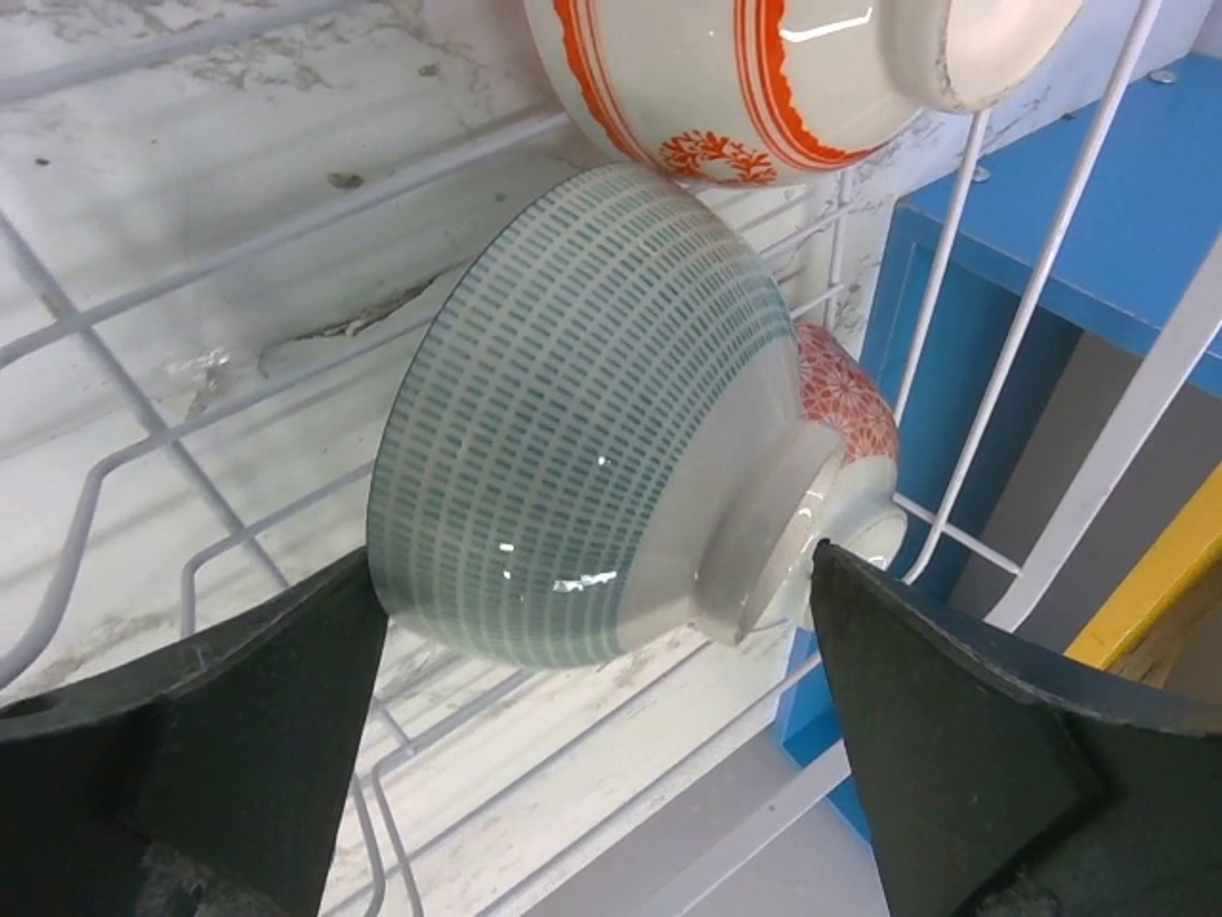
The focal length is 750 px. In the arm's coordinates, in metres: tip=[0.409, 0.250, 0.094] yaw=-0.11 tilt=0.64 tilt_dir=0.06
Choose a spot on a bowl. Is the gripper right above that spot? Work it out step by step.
Bowl: at (604, 476)
Going straight down, the gripper lands at: (598, 564)
Gap right in the image ≈ -0.004 m
Gap up in the image ≈ 0.034 m
Image right, in the arm's axes = (cos(yaw), sin(yaw)) = (cos(-0.11), sin(-0.11)) = (0.994, -0.110)
Image up, in the arm's axes = (-sin(yaw), cos(yaw)) = (0.110, 0.994)
Move = gap right × image right + gap up × image up = -0.004 × (0.994, -0.110) + 0.034 × (0.110, 0.994) = (0.000, 0.034) m
New position = tip + move = (0.409, 0.250) + (0.000, 0.034) = (0.409, 0.284) m
Distance to move = √(0.000² + 0.034²) = 0.034 m
Lined up (within 0.02 m)? 0.034 ≥ 0.02, so no
